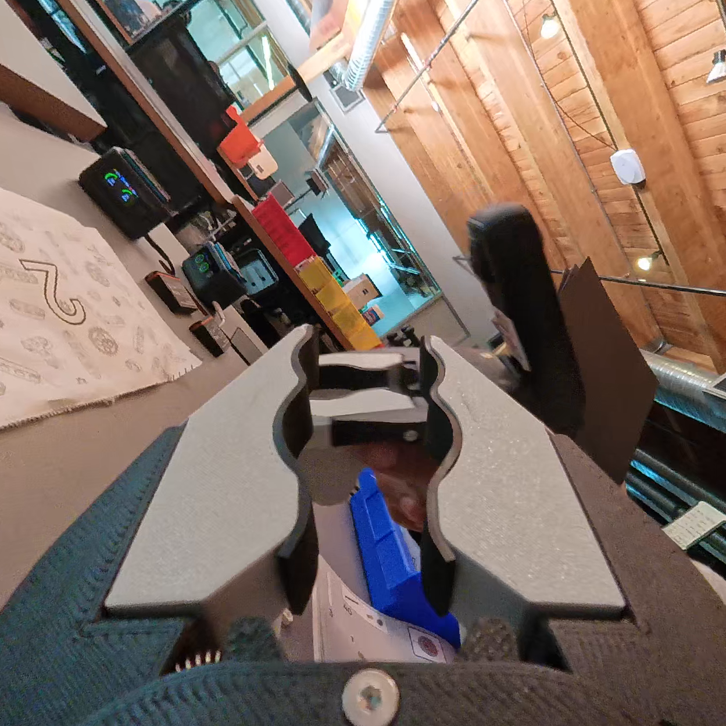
**Question:** At what distance from the camera does the blue bin at (394, 566) appear? A rough figure will do. Use a full sentence.
**Answer:** The photo places the blue bin at (394, 566) at a depth of 40 centimeters.

**Question:** Estimate how far from the lens point (85, 518) is. A rough figure will do. Tell me briefly.
**Answer:** The camera's distance to point (85, 518) comes out to 8 centimeters.

**Question:** When you look at this picture and think about how far things are from the camera, which would you say is nearer, point (185, 273) or point (158, 371)? Use a full sentence.
**Answer:** Between point (158, 371) and point (185, 273), the nearer to the camera turns out to be point (158, 371).

**Question:** If I'm looking through this camera, how far away is point (718, 22)? A rough figure will do. Tell me briefly.
**Answer:** Point (718, 22) appears at a camera distance of 264 centimeters.

**Question:** What distance separates point (178, 252) from the camera? A rough figure will do. Use a full sentence.
**Answer:** In this image, the depth of point (178, 252) is roughly 64 centimeters.

**Question:** please estimate depth for point (16, 443)
A rough figure will do. Tell me briefly.
**Answer:** The camera sees point (16, 443) at a depth of 19 centimeters.

**Question:** distance camera point (164, 39)
A rough figure will do. Tell me briefly.
**Answer:** Point (164, 39) sits 242 centimeters from the camera.

